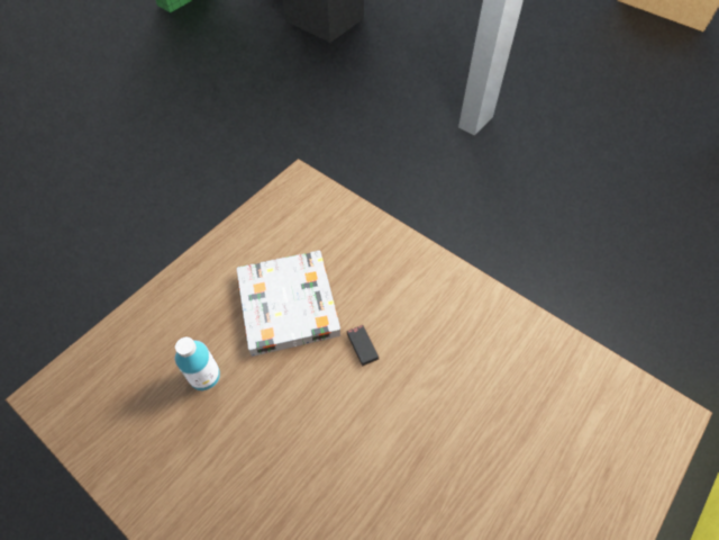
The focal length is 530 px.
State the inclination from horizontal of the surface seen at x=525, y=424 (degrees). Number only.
0

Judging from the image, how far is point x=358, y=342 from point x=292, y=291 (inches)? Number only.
6.8

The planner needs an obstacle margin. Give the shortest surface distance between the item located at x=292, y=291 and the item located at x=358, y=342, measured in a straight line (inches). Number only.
0.5

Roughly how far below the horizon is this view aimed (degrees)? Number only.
56

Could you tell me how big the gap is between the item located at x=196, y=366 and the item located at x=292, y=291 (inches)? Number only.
2.6

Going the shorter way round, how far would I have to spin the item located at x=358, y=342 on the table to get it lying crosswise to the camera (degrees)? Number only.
66

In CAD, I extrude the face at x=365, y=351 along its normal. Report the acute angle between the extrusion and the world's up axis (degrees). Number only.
1

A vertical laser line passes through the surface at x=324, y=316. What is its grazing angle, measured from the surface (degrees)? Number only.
90

